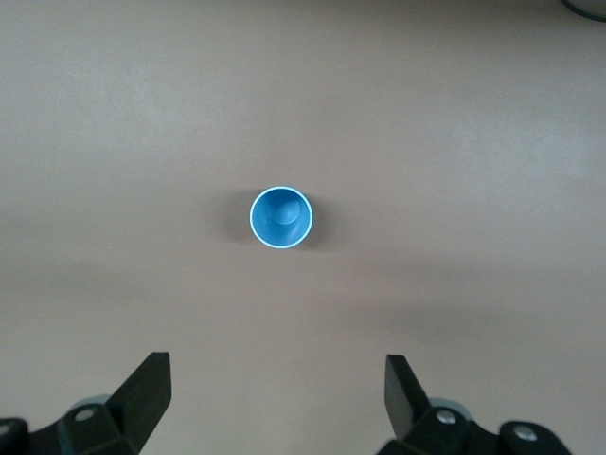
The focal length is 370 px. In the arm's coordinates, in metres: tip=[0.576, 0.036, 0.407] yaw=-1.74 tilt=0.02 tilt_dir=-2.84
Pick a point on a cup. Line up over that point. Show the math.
Cup: at (281, 218)
Spot straight below the gripper: (292, 241)
Error right in the image: about -0.017 m
Error up in the image: about 0.021 m
Image right, in the arm's axes = (cos(yaw), sin(yaw)) = (cos(-1.74), sin(-1.74)) = (-0.168, -0.986)
Image up, in the arm's axes = (-sin(yaw), cos(yaw)) = (0.986, -0.168)
Move = error right * image right + error up * image up = -0.017 * (-0.168, -0.986) + 0.021 * (0.986, -0.168) = (0.024, 0.013) m
New position = tip + move = (0.576, 0.036) + (0.024, 0.013) = (0.600, 0.049) m
Distance to move = sqrt(0.024^2 + 0.013^2) = 0.027 m
Already lined up (within 0.02 m)? 0.027 >= 0.02, so no
